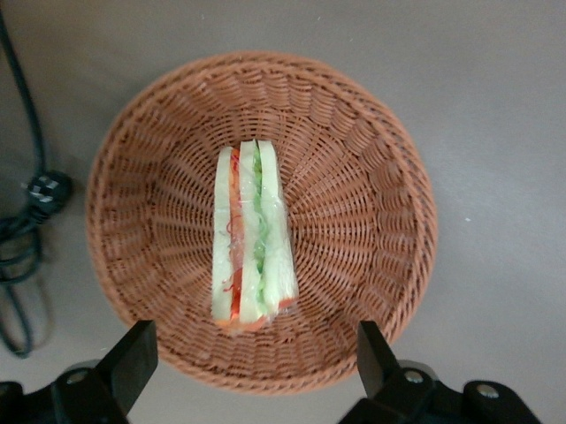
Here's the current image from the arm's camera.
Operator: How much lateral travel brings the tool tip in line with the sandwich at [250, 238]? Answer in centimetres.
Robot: Left 1.2 cm.
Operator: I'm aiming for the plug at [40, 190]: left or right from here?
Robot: Left.
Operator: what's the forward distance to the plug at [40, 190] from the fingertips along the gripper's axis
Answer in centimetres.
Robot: Roughly 17.0 cm.
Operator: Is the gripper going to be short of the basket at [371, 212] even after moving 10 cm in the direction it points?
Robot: Yes.
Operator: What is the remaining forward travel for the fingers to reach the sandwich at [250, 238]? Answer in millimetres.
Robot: Roughly 82 mm.
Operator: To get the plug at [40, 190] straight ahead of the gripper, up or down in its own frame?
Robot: Up.
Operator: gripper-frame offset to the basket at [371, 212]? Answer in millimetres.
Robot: Right 91 mm, up 31 mm, forward 152 mm.
